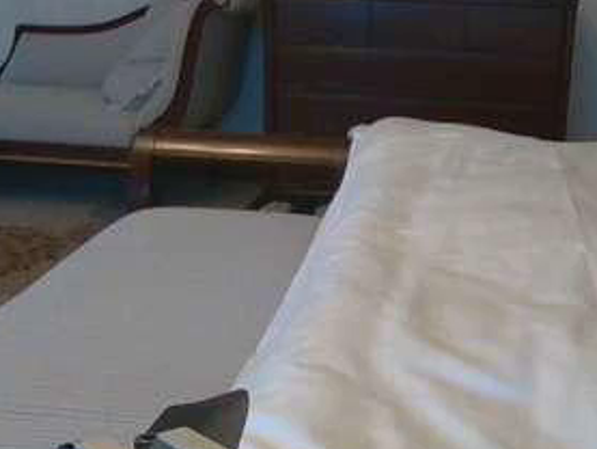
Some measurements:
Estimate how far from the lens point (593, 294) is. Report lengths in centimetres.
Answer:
81.1 centimetres.
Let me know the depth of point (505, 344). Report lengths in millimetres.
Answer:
709 millimetres.
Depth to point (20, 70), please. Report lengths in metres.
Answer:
3.753 metres.
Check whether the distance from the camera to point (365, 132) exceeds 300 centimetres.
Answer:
No.
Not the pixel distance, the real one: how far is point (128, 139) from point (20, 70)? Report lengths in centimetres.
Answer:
96.2 centimetres.
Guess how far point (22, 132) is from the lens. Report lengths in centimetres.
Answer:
314.7 centimetres.
